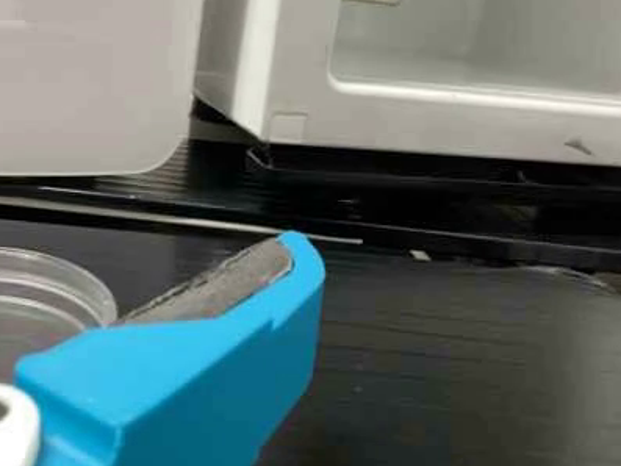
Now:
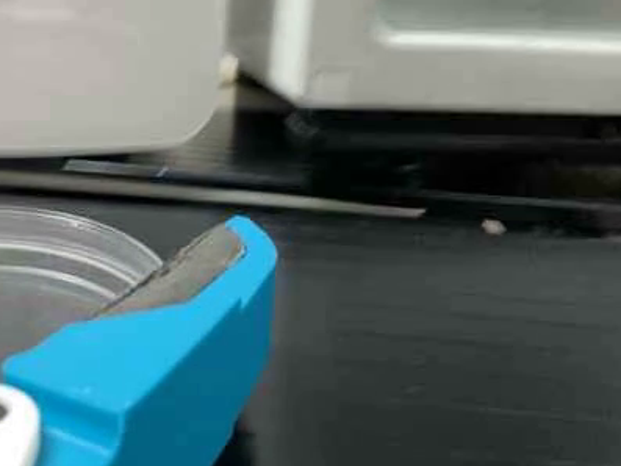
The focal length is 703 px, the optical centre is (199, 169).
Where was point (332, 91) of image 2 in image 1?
[289, 131]
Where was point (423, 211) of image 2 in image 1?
[360, 241]
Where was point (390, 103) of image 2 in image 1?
[337, 143]
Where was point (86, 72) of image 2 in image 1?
[67, 103]
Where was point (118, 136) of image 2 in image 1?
[92, 162]
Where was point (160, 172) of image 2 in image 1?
[131, 197]
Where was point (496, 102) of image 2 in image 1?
[427, 146]
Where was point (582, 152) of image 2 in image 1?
[498, 192]
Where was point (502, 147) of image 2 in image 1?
[432, 186]
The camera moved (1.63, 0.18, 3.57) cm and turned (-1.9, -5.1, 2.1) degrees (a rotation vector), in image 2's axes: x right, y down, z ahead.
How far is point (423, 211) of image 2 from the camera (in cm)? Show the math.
Match in image 1: (360, 241)
Lens distortion: small
With the camera's turn undone = (360, 241) rotated by (1.9, 5.1, -2.1) degrees = (429, 212)
Disparity in x = 429 - 423 = 6 px, too small to triangulate
Estimated depth ~ 32.3 cm
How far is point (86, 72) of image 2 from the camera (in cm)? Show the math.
Match in image 1: (67, 103)
Lens distortion: small
With the camera's turn undone = (67, 103) rotated by (1.9, 5.1, -2.1) degrees = (128, 84)
Disparity in x = 128 - 86 = 42 px
Pixels from centre = 128 - 199 = -71 px
Depth = (focal length * move right - pixels from centre * move ahead) / disparity = (703 * 1.63 - (-71) * 3.57) / 42 = (1145.89 - (-253.47)) / 42 = 1399.36 / 42 = 33.3 cm
